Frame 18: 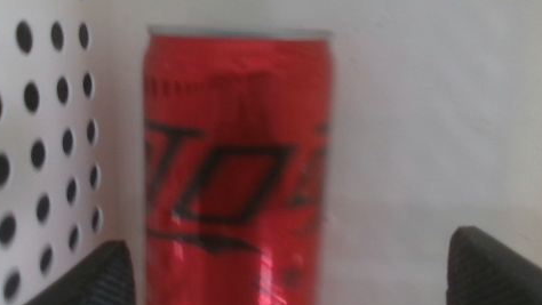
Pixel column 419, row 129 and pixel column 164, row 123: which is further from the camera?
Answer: Pixel column 419, row 129.
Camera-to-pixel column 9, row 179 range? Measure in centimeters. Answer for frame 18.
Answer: 13.9 centimeters.
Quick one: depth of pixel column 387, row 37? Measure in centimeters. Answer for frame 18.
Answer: 18.7 centimeters.
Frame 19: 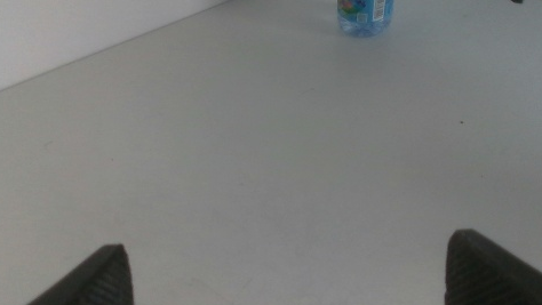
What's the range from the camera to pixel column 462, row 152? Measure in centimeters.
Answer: 48.2 centimeters.
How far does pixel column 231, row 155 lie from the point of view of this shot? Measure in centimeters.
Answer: 50.5 centimeters.
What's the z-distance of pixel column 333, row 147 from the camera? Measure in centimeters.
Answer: 50.0 centimeters.
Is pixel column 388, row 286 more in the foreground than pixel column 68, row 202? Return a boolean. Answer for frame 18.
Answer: False
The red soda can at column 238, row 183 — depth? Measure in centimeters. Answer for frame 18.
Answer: 15.1 centimeters.
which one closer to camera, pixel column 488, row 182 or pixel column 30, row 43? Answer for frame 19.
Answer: Pixel column 488, row 182.
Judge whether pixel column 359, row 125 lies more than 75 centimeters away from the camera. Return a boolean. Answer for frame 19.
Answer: False
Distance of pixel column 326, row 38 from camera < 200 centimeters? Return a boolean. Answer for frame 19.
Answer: True
